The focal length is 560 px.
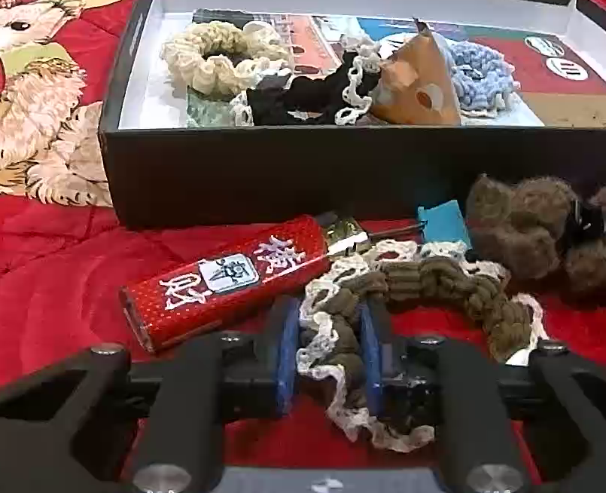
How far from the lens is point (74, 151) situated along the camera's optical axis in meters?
0.227

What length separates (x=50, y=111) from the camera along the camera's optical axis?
247 millimetres

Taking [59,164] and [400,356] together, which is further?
[59,164]

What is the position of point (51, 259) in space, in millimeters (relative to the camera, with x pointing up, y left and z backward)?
(-6, 87, -181)

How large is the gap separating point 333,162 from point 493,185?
0.185 ft

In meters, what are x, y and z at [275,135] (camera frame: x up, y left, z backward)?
(0.035, 0.009, -0.177)

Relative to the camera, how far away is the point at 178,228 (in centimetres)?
19.9

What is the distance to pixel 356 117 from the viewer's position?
0.217 meters

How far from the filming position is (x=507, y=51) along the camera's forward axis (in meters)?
0.338

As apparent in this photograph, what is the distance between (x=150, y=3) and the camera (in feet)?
0.965

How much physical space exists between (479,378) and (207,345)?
4.8 cm

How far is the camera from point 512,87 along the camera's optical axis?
0.948 feet

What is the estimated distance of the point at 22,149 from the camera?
8.85 inches

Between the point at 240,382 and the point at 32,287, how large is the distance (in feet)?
0.353

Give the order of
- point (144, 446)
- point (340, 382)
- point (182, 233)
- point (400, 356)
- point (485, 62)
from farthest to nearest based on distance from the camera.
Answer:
point (485, 62)
point (182, 233)
point (340, 382)
point (400, 356)
point (144, 446)

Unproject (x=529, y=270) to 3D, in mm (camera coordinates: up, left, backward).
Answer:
(-9, -72, -170)

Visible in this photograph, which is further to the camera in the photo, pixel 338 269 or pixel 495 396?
pixel 338 269

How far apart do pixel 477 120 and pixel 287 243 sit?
0.449 ft

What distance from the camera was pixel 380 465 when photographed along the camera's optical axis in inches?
5.30

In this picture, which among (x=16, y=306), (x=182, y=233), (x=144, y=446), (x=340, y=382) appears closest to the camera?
(x=144, y=446)

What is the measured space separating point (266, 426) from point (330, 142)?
92 millimetres

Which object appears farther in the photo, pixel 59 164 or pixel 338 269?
pixel 59 164

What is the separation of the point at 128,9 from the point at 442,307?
1.020 feet
